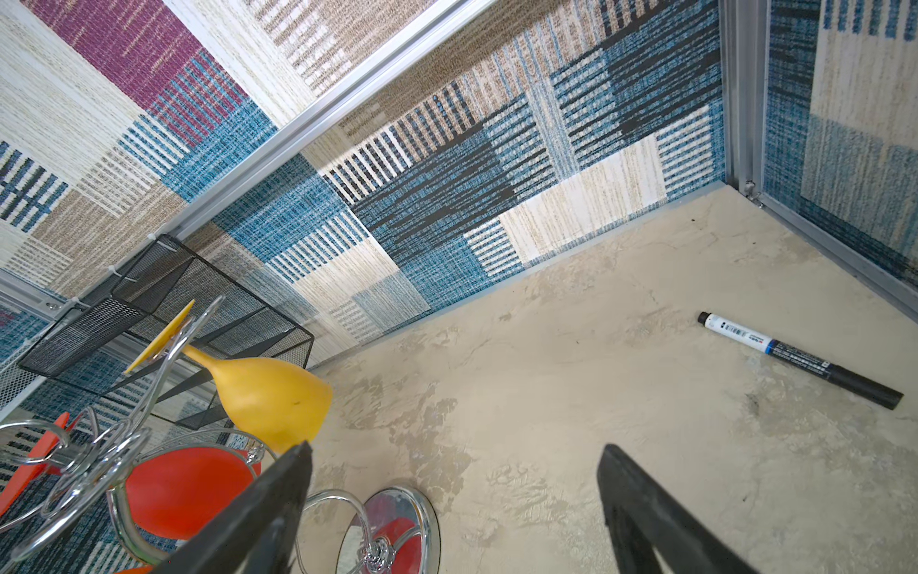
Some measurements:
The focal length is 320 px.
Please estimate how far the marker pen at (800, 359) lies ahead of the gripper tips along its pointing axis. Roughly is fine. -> About 0.18 m.
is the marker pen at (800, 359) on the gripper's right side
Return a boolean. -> true
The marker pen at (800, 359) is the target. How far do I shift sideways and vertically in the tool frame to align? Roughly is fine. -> 0.32 m to the right, 0.11 m down.
